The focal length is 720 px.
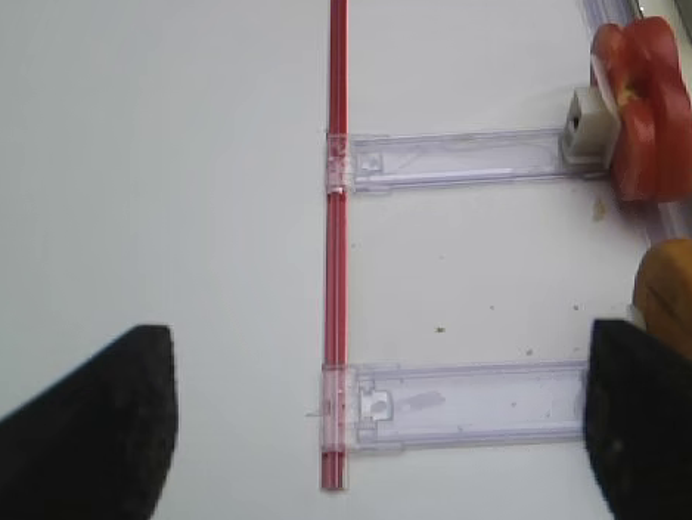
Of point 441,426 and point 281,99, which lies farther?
point 281,99

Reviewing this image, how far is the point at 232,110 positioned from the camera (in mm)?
438

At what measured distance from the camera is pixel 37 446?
0.272ft

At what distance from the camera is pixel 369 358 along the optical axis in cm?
35.1

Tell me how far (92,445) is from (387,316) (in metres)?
0.273

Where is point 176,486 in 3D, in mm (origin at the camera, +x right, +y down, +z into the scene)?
(-74, 99, 332)

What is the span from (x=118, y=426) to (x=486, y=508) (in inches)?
9.67

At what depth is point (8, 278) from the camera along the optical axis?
0.394 meters

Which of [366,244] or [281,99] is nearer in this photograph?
[366,244]

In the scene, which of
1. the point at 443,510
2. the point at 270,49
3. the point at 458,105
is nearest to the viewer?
the point at 443,510

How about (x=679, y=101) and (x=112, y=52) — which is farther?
(x=112, y=52)

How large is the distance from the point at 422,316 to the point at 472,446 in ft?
0.217

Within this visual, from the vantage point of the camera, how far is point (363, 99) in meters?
0.432

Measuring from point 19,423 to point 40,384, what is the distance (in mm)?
297

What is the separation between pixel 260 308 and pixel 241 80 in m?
0.159

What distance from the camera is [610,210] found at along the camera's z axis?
1.236 feet

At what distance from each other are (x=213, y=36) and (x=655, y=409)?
432 millimetres

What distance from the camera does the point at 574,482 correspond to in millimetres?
315

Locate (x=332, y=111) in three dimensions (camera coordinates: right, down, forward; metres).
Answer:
(-0.008, -0.089, 0.430)

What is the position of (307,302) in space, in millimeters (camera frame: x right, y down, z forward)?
(-19, 21, 370)

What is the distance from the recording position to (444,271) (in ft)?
1.213

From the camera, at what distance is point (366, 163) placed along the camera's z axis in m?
0.408

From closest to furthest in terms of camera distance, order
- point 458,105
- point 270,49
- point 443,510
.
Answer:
point 443,510, point 458,105, point 270,49
